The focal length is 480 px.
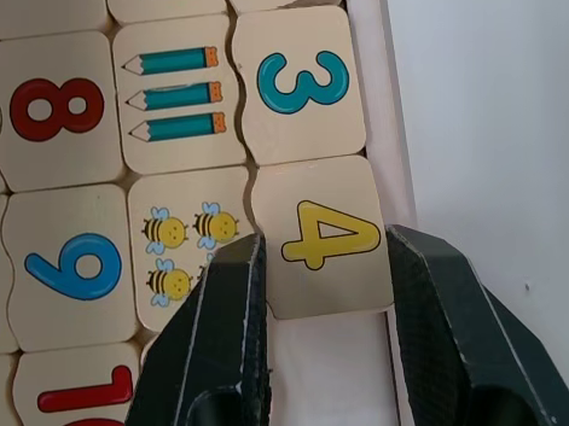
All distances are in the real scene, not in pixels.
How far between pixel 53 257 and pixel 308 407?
0.067 metres

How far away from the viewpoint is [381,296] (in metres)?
0.097

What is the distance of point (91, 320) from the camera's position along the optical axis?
0.104 m

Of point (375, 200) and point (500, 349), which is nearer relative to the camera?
point (500, 349)

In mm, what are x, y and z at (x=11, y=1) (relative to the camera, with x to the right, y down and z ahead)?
(-63, -49, 107)

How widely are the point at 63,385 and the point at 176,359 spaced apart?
56 mm

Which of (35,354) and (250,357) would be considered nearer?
(250,357)

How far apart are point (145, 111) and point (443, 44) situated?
72mm

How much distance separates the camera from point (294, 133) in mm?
108

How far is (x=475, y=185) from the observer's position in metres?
0.111

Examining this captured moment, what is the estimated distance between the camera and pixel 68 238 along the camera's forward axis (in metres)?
0.105

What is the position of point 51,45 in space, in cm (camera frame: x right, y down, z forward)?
(-5.4, -3.9, 10.7)

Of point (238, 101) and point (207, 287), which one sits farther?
point (238, 101)

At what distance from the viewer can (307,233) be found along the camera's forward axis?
3.92 inches

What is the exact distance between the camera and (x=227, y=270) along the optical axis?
0.082 meters

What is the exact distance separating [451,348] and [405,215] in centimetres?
4.8

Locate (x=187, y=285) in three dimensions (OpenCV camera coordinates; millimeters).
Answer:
(-22, 16, 105)

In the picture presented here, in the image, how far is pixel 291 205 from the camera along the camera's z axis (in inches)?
3.99

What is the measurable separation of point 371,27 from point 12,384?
116mm

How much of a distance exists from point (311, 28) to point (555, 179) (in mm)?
68

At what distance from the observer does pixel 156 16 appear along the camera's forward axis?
108 millimetres
